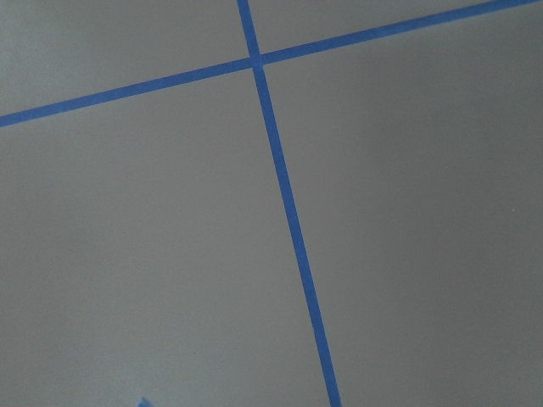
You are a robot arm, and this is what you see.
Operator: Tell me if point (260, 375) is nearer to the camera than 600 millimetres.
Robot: Yep
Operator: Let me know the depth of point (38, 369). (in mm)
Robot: 375 millimetres
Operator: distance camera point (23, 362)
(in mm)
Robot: 375 millimetres
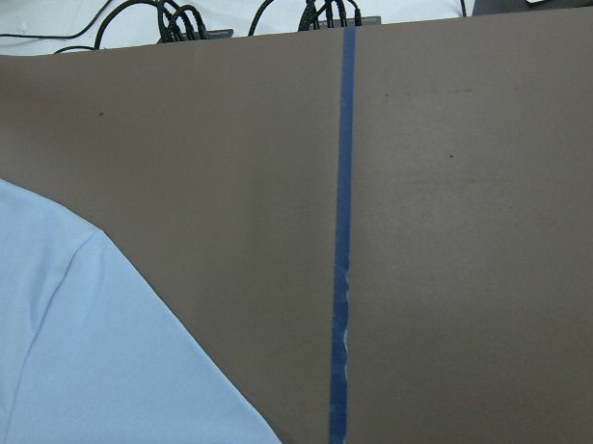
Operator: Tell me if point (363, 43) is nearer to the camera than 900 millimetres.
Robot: Yep
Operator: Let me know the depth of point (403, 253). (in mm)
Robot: 294 millimetres
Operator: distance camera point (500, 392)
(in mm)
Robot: 249 millimetres
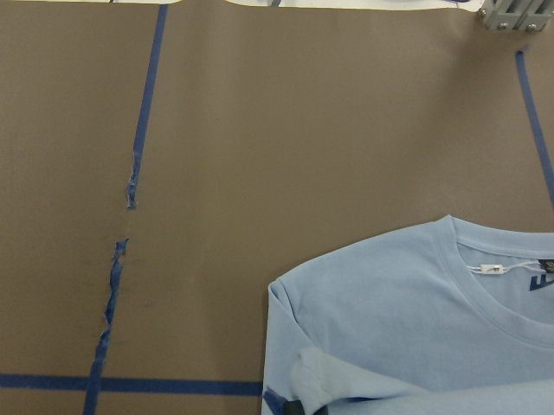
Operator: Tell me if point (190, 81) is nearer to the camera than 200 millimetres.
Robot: Nope
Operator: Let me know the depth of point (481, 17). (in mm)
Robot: 461 millimetres
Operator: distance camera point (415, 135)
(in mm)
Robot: 401 millimetres
